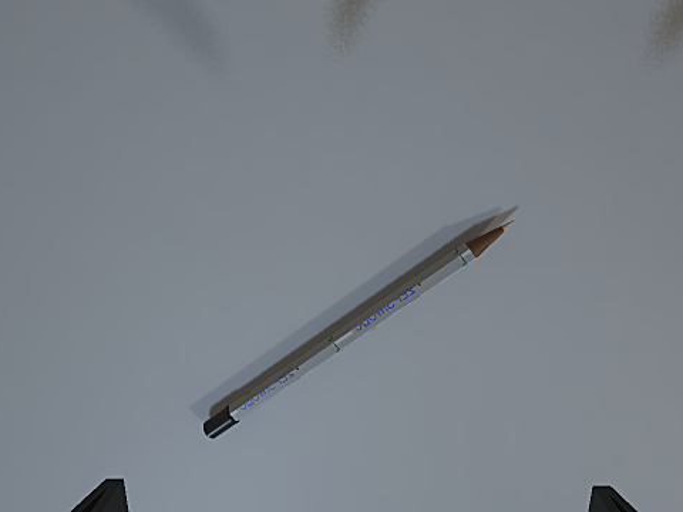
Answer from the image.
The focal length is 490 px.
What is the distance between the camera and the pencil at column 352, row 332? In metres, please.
Looks like 0.182 m.

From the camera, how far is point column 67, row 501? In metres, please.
Roughly 0.220 m from the viewpoint.

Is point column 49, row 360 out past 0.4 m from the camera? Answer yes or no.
no

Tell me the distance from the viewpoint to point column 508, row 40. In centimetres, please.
The depth is 15.8 cm.

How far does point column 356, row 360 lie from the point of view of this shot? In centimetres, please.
19.3 cm from the camera.

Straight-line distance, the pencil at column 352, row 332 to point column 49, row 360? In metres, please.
I get 0.124 m.

